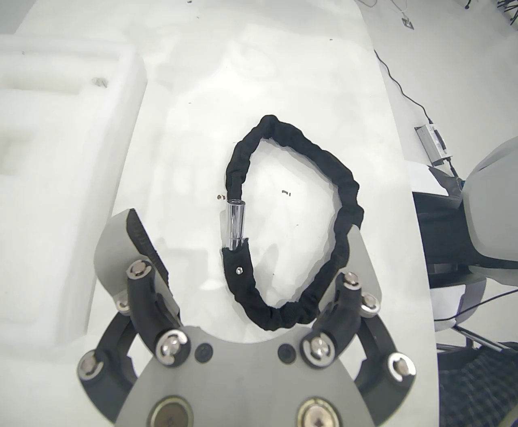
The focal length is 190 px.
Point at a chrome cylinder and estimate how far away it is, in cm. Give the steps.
Position in the image: (234, 206)
Edge pixels: (235, 199), (235, 249)
Size in the image = 249 - 199 = 50 px
Actual size ≈ 4.7 cm
Distance from the camera = focal length * actual size / size in the image = 190 * 4.7 / 50 = 17.9 cm
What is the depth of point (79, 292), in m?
0.158
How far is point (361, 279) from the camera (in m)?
0.085
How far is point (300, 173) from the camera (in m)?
0.253
